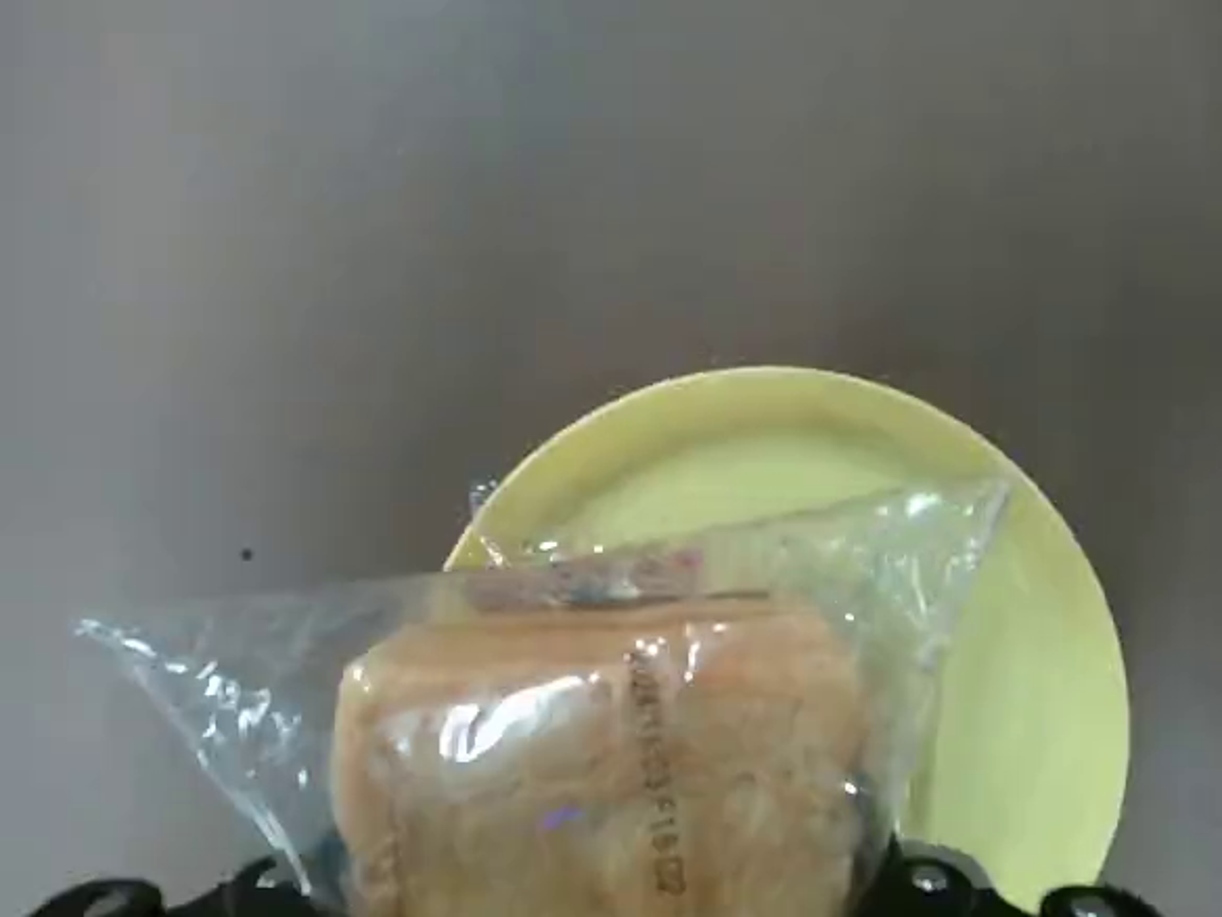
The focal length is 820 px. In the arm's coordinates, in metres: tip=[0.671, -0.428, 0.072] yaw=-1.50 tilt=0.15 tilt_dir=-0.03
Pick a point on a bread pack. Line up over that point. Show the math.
Bread pack: pixel (605, 767)
Going straight down, the gripper lands at: (630, 777)
Gap right in the image: about -0.001 m
Gap up in the image: about 0.014 m
Image right, in the arm's axes = (cos(yaw), sin(yaw)) = (cos(-1.50), sin(-1.50)) = (0.071, -0.997)
Image up, in the arm's axes = (-sin(yaw), cos(yaw)) = (0.997, 0.071)
Move = gap right * image right + gap up * image up = -0.001 * (0.071, -0.997) + 0.014 * (0.997, 0.071) = (0.014, 0.002) m
Goal = tip + move = (0.671, -0.428) + (0.014, 0.002) = (0.685, -0.426) m
Length of the move = sqrt(0.014^2 + 0.002^2) = 0.014 m
Lined up before moving (within 0.02 m)? 0.014 < 0.02, so yes
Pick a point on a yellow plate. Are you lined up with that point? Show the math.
Yellow plate: pixel (1003, 689)
Going straight down, the gripper lands at: (630, 777)
Gap right in the image: about 0.098 m
Gap up in the image: about 0.003 m
Image right, in the arm's axes = (cos(yaw), sin(yaw)) = (cos(-1.50), sin(-1.50)) = (0.071, -0.997)
Image up, in the arm's axes = (-sin(yaw), cos(yaw)) = (0.997, 0.071)
Move = gap right * image right + gap up * image up = 0.098 * (0.071, -0.997) + 0.003 * (0.997, 0.071) = (0.010, -0.097) m
Goal = tip + move = (0.671, -0.428) + (0.010, -0.097) = (0.681, -0.525) m
Length of the move = sqrt(0.010^2 + (-0.097)^2) = 0.098 m
Lined up (within 0.02 m)? 0.098 >= 0.02, so no
